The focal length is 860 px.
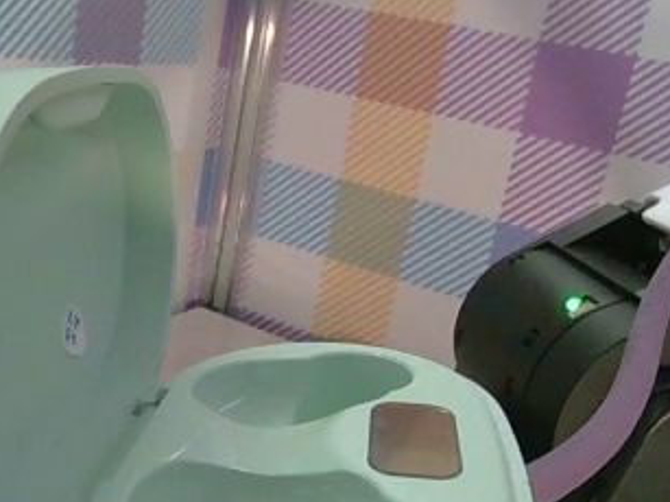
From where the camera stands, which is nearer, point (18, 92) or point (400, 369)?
point (18, 92)

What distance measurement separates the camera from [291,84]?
0.93 meters

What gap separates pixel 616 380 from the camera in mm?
197

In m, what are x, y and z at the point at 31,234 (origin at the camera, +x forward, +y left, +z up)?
(0.079, 0.028, 0.002)

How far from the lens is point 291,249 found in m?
0.96

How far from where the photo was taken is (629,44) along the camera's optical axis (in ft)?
2.53

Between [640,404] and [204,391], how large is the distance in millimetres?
131

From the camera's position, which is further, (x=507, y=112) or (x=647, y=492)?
(x=507, y=112)

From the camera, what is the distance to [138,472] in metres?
0.08

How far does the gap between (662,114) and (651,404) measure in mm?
631

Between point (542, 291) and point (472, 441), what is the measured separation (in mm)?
162

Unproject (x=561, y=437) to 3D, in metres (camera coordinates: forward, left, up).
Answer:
(0.206, -0.054, -0.044)

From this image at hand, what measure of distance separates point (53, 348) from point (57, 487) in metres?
0.01

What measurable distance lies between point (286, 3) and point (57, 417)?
34.47 inches

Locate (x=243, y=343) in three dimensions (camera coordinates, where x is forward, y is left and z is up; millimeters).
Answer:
(853, 92, -92)

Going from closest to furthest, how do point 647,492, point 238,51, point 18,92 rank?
1. point 18,92
2. point 647,492
3. point 238,51

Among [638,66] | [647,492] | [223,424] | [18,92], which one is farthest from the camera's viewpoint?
[638,66]

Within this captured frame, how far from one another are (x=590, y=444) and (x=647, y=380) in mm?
19

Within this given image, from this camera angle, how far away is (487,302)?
0.831ft

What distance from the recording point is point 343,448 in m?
0.08

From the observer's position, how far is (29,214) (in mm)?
78

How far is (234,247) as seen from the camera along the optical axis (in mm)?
968
